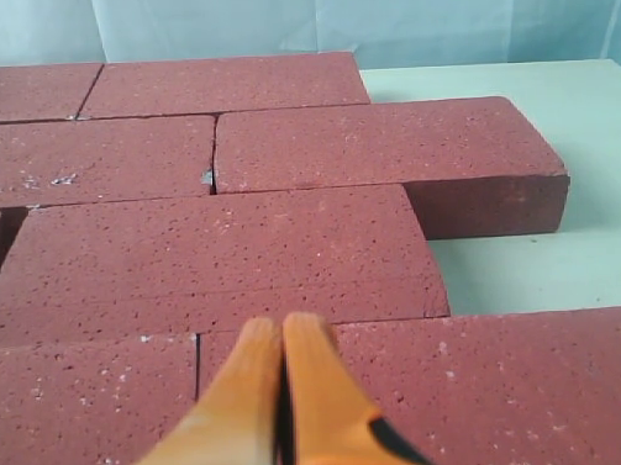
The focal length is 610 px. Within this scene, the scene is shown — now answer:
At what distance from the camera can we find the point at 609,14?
0.67 meters

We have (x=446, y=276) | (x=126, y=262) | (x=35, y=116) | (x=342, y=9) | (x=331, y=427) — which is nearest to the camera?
(x=331, y=427)

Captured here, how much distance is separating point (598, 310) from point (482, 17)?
0.46 m

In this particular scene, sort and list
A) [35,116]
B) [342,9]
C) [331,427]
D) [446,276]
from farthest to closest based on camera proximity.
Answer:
[342,9] → [35,116] → [446,276] → [331,427]

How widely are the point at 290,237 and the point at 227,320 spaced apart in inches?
2.78

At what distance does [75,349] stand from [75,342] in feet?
0.05

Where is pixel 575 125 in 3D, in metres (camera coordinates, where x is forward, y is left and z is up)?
(0.561, -0.240, 0.098)

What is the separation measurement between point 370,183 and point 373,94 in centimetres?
25.4

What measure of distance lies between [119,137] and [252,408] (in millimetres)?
424

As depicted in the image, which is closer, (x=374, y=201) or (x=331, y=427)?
(x=331, y=427)

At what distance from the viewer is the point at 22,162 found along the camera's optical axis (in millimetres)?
448

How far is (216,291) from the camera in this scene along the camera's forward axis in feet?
1.09

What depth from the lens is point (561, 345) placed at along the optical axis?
0.29 m

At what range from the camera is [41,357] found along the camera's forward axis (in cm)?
29.0

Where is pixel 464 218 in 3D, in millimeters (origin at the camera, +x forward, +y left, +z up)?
(431, -108, 10)

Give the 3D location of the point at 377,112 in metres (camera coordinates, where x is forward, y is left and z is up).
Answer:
(0.483, -0.053, 0.096)

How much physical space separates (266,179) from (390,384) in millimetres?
188

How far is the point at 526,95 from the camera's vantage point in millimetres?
614

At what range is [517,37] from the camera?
687 millimetres

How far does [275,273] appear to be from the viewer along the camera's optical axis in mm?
342

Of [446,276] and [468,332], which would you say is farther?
[446,276]

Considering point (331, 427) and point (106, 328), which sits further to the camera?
point (106, 328)

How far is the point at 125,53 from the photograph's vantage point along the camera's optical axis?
69.5 centimetres
